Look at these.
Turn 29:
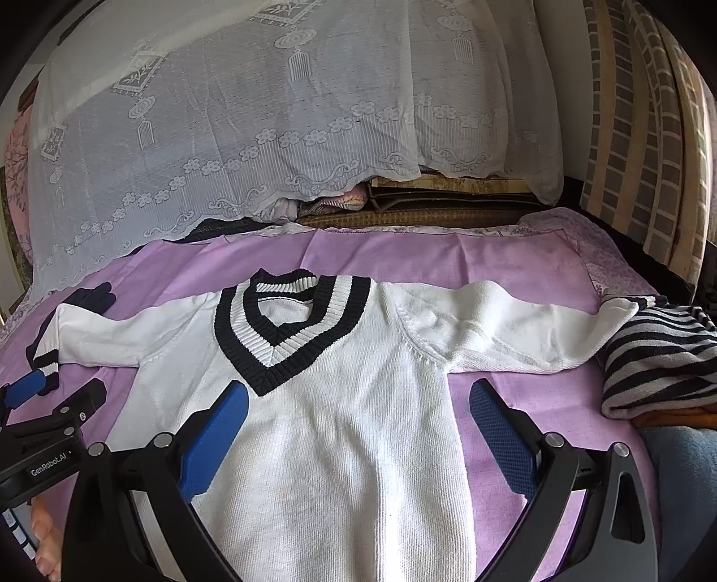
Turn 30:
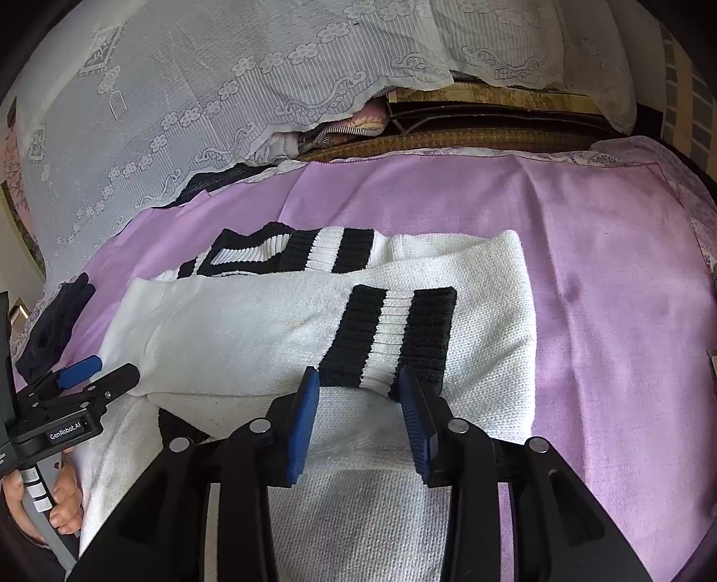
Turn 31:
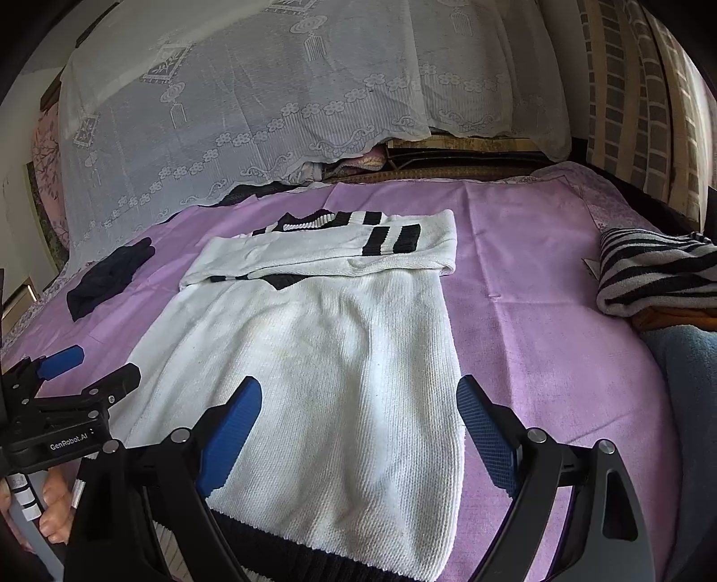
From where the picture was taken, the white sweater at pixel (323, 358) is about 199 mm away.
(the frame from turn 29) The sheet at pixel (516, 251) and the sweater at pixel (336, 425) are 395 mm apart.
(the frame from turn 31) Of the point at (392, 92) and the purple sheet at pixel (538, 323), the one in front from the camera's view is the purple sheet at pixel (538, 323).
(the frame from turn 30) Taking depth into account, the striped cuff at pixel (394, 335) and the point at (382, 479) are 71 mm apart.
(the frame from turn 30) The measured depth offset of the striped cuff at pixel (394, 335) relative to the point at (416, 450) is 64 mm.
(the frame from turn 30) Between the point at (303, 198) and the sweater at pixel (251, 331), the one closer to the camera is the sweater at pixel (251, 331).
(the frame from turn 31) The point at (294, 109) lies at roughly 569 mm from the camera.
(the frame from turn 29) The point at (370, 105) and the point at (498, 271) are 431 mm apart.
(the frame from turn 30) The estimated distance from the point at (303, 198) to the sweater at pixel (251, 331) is 183 mm.
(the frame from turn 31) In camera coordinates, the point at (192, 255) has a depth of 446 mm.
